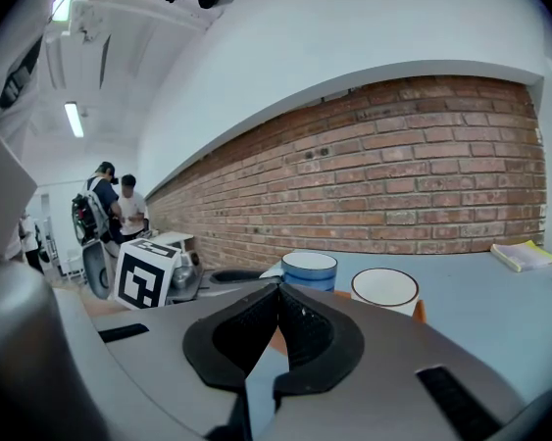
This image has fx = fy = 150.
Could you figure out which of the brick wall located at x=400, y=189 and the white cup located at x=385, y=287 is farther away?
the brick wall
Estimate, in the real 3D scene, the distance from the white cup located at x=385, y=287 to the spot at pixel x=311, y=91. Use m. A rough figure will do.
0.63 m
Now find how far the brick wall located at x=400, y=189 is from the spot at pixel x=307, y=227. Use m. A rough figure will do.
0.41 m
